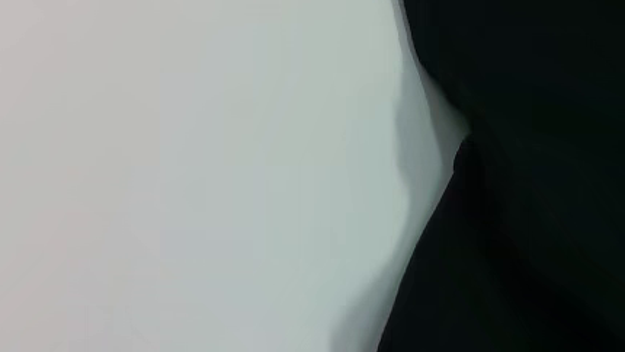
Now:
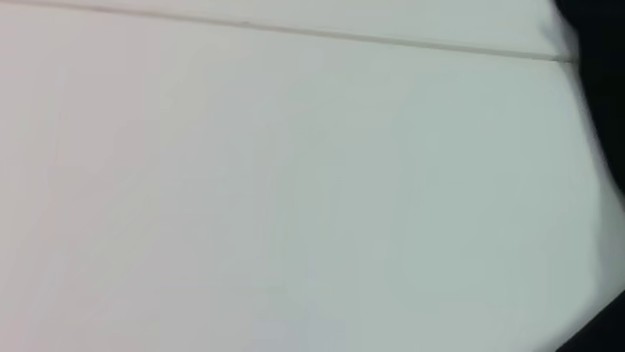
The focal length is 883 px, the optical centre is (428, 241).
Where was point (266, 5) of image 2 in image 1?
out of view
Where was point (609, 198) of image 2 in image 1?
[411, 72]
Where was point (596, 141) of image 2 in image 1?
[403, 13]
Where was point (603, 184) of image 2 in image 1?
[407, 56]
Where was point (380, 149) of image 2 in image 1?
out of view
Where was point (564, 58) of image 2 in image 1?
out of view
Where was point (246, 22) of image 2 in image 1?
out of view
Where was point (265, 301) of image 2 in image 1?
[9, 148]
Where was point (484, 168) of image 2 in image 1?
[280, 28]
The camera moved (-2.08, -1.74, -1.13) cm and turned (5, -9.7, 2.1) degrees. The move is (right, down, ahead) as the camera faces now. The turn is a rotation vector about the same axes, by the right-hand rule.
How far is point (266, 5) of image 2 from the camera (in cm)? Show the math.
In image 1: out of view, so can't triangulate
Depth ≈ 35.1 cm
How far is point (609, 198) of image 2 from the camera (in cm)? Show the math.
In image 1: (411, 72)
Lens distortion: small
Without the rotation = (411, 72) rotated by (-5, 9.7, -2.1) degrees = (556, 148)
Disparity in x = 556 - 609 = -53 px
Pixels from centre = 556 - 428 = 128 px
Depth = (focal length × move right - pixels from centre × move ahead) / disparity = (883 × (-2.08) - 128 × (-1.13)) / (-53) = (-1836.64 - (-144.64)) / (-53) = -1692 / (-53) = 31.9 cm
